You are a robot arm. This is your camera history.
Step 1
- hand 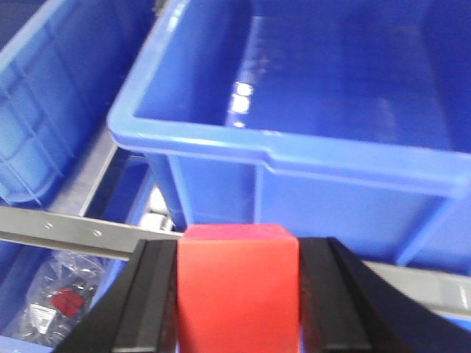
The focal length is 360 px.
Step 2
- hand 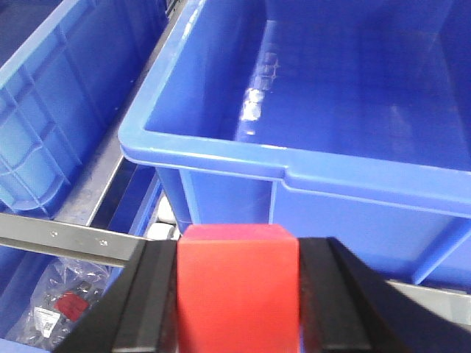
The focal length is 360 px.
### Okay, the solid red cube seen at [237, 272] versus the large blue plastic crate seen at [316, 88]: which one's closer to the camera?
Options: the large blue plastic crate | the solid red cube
the solid red cube

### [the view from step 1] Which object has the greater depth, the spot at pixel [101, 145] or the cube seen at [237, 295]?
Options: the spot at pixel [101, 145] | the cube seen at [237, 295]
the spot at pixel [101, 145]

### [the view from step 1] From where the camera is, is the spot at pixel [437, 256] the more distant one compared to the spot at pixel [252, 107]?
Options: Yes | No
No

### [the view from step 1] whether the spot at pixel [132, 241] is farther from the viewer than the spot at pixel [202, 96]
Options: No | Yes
No

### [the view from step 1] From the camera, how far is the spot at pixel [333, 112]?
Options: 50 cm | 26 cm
50 cm

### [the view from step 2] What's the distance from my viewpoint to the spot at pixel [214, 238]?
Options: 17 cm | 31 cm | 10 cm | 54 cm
10 cm

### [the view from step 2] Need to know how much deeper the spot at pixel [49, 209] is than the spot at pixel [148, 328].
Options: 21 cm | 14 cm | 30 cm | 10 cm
30 cm

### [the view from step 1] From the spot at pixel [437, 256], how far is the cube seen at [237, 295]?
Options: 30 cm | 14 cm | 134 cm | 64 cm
30 cm

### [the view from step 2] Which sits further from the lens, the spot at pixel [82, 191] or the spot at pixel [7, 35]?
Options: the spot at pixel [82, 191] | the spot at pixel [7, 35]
the spot at pixel [7, 35]

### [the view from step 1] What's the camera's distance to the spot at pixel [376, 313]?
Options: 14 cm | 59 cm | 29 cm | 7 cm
7 cm

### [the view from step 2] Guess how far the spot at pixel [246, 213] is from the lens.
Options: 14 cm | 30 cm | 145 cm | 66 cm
30 cm

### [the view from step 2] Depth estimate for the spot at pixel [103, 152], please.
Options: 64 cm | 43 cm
43 cm

